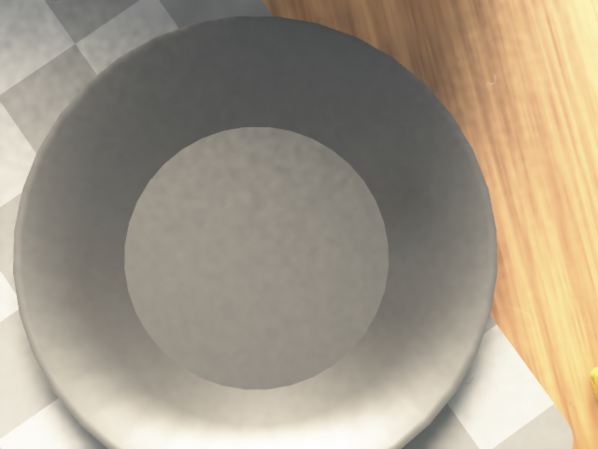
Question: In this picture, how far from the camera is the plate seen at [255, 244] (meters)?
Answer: Approximately 0.501 m.

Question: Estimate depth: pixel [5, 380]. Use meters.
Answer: 0.498 m or so.

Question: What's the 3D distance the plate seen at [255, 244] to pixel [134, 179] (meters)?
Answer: Close to 0.048 m.

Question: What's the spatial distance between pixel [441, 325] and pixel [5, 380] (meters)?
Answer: The distance is about 0.151 m.

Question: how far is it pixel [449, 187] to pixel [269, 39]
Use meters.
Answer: Somewhere around 0.080 m.

